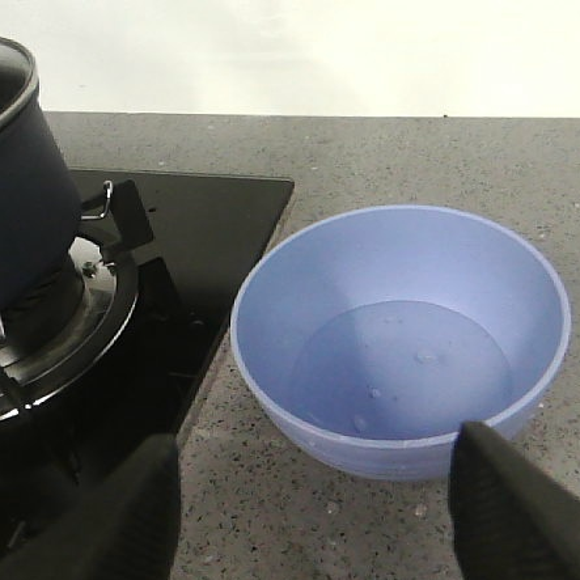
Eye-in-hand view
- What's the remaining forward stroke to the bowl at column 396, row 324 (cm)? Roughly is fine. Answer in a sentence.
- The approach-axis offset between the TCP and the bowl at column 396, row 324 is 22 cm.
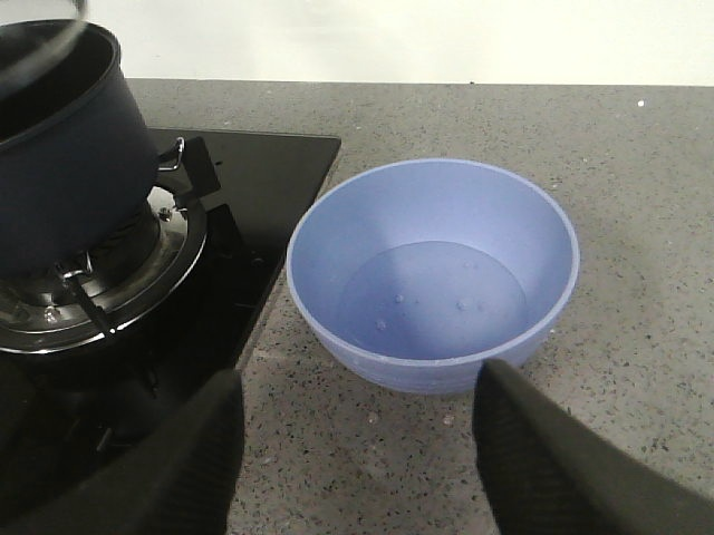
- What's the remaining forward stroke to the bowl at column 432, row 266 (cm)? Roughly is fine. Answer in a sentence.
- The approach-axis offset between the TCP and the bowl at column 432, row 266 is 22 cm.
